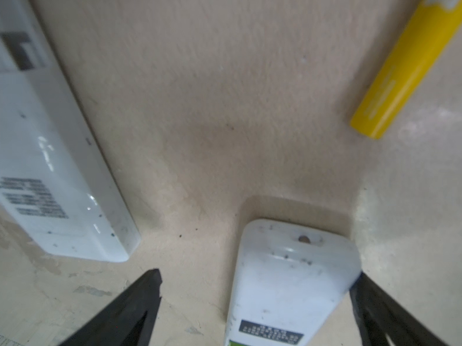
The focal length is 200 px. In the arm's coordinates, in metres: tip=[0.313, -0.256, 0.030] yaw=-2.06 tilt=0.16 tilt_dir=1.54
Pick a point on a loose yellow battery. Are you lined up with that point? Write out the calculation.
Loose yellow battery: at (410, 69)
Where the gripper would land: (251, 282)
Error right in the picture ≈ 0.040 m
Error up in the picture ≈ 0.086 m
Picture right, in the arm's axes = (cos(yaw), sin(yaw)) = (cos(-2.06), sin(-2.06)) = (-0.470, -0.883)
Picture up, in the arm's axes = (-sin(yaw), cos(yaw)) = (0.883, -0.470)
Move = error right * picture right + error up * picture up = 0.040 * (-0.470, -0.883) + 0.086 * (0.883, -0.470) = (0.057, -0.076) m
Goal = tip + move = (0.313, -0.256) + (0.057, -0.076) = (0.370, -0.332) m
Length of the move = sqrt(0.057^2 + (-0.076)^2) = 0.095 m
Lined up (within 0.02 m)? 0.095 >= 0.02, so no
